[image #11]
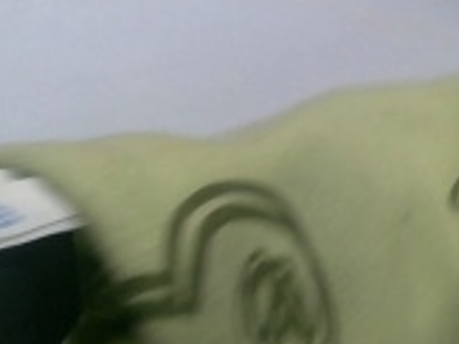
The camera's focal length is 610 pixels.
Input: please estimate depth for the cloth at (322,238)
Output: About 8.9 cm
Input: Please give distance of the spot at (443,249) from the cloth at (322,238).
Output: About 2.0 cm
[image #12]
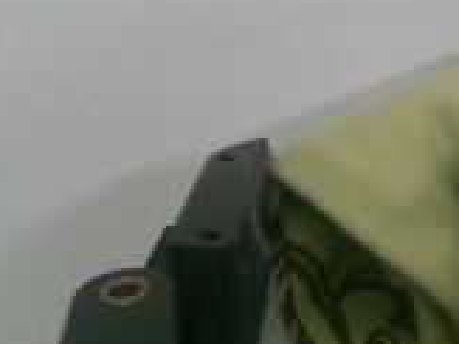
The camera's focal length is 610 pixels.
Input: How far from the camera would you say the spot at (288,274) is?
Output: About 11.3 cm
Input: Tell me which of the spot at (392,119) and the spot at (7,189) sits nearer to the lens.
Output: The spot at (392,119)
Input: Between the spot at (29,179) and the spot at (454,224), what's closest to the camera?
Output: The spot at (454,224)
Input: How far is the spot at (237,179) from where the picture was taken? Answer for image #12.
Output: About 9.4 cm
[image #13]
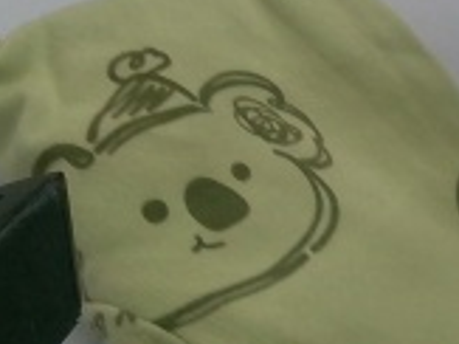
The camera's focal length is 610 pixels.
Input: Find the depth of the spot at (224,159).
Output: About 16.4 cm
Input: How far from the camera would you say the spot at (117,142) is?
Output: About 16.1 cm
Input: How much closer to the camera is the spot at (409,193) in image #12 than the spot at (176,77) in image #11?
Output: 22.5 cm
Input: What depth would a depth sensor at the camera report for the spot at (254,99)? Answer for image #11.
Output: About 31.6 cm
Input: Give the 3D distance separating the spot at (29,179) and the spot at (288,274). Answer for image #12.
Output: About 6.2 cm
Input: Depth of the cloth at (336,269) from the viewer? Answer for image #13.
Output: About 14.9 cm
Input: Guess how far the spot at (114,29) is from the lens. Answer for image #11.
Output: About 36.1 cm
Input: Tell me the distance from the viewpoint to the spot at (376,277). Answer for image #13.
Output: About 15.1 cm
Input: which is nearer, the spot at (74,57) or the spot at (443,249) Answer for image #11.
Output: The spot at (443,249)
